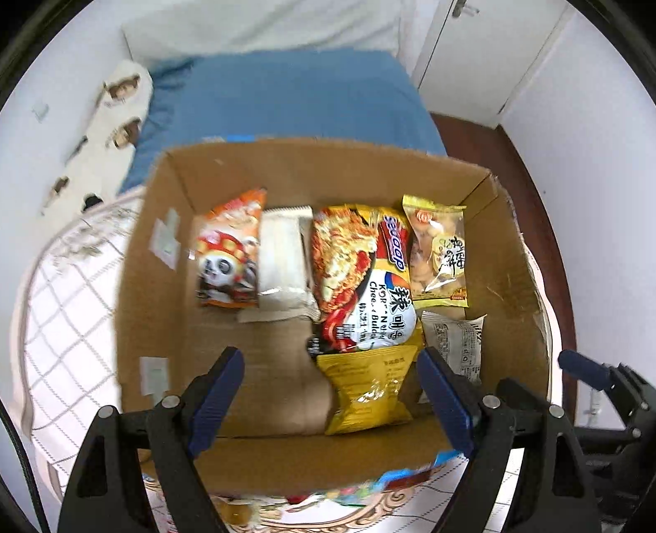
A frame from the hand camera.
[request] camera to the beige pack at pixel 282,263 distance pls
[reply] 0.212 m
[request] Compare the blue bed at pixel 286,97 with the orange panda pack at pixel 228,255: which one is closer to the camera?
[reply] The orange panda pack
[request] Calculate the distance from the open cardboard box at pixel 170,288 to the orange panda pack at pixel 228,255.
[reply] 0.060 m
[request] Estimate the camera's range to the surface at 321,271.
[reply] 0.229 m
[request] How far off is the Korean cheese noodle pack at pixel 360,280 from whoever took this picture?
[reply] 0.221 m
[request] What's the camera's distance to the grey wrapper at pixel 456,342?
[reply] 0.213 m
